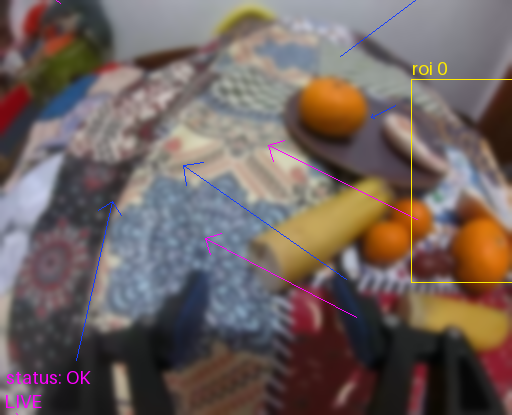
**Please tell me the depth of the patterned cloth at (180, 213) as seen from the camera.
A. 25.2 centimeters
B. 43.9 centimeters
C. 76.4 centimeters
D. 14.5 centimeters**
D

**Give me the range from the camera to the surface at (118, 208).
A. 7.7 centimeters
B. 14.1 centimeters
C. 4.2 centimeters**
B

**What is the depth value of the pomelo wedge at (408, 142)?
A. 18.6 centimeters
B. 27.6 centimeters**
A

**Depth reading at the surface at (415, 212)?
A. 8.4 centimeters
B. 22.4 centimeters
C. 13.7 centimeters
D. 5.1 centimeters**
C

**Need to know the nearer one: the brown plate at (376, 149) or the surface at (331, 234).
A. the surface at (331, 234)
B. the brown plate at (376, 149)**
A

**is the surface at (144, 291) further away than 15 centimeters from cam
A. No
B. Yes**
A

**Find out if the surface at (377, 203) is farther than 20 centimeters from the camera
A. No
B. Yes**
A

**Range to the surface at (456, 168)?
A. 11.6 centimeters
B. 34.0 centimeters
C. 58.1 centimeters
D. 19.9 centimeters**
D

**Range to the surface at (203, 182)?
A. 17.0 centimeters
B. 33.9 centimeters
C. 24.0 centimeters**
A

